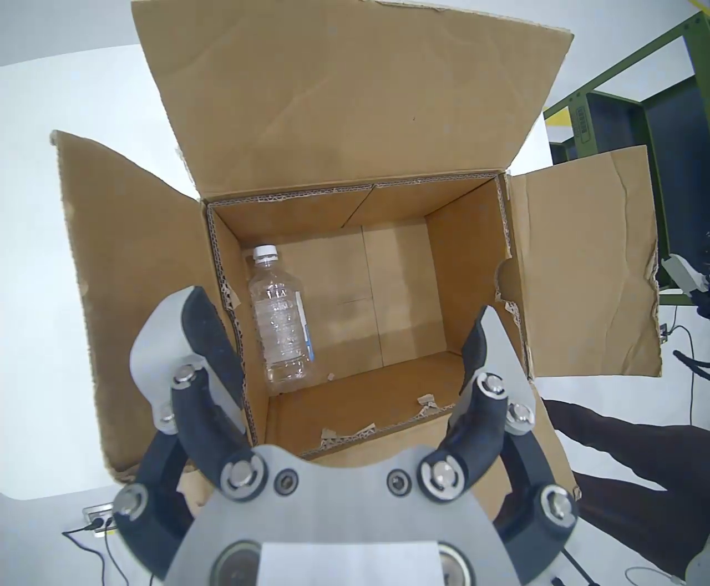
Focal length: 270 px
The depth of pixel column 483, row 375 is 0.085 m.
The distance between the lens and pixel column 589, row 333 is 0.260 m.
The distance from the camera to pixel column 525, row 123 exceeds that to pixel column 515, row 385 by 0.147 m.
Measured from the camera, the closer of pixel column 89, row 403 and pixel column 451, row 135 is pixel column 451, row 135.
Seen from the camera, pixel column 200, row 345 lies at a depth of 0.092 m.
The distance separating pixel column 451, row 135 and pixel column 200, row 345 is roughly 0.250 m.
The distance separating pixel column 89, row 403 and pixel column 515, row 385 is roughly 0.473 m.
